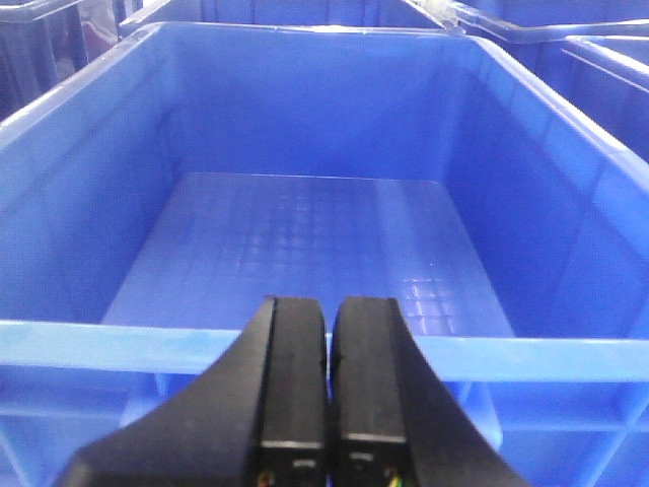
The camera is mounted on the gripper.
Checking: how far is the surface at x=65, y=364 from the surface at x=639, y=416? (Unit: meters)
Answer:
About 0.167 meters
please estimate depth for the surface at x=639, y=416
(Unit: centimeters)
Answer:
About 15.2 centimeters
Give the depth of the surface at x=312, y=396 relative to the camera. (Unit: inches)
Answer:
About 3.5 inches
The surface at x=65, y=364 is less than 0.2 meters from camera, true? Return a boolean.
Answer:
True
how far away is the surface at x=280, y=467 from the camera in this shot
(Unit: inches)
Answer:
About 3.1 inches
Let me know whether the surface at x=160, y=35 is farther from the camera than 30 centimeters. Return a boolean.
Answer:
True
